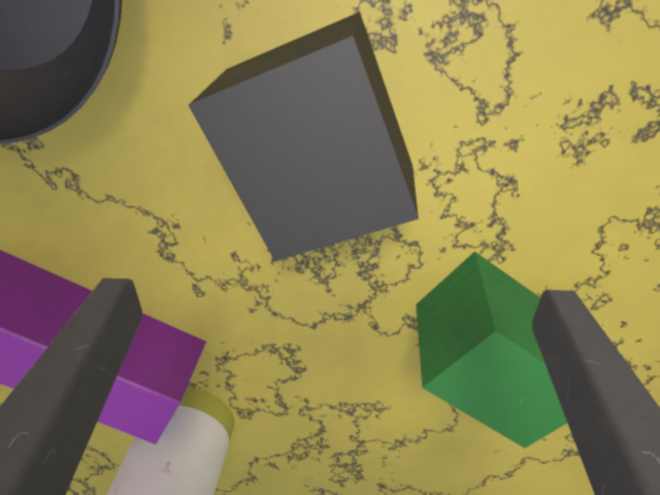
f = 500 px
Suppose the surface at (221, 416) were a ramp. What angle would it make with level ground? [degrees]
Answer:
90 degrees
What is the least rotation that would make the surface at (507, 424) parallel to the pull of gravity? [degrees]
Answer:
90 degrees
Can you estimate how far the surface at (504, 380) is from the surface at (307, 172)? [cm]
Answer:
12.3 cm
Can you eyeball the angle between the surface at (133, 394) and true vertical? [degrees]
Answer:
90 degrees
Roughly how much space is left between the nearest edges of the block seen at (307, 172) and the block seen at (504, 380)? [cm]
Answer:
5.6 cm
